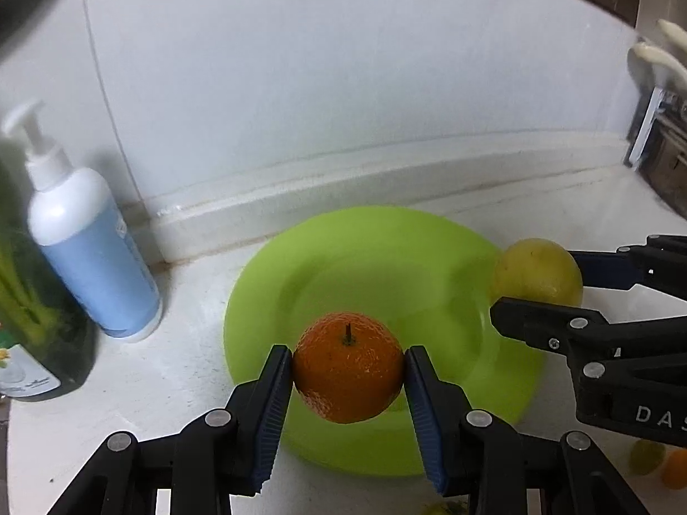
Hey, how wide's the brownish fruit at column 346, row 360?
A: 3.7 cm B: 8.4 cm C: 5.6 cm
Answer: A
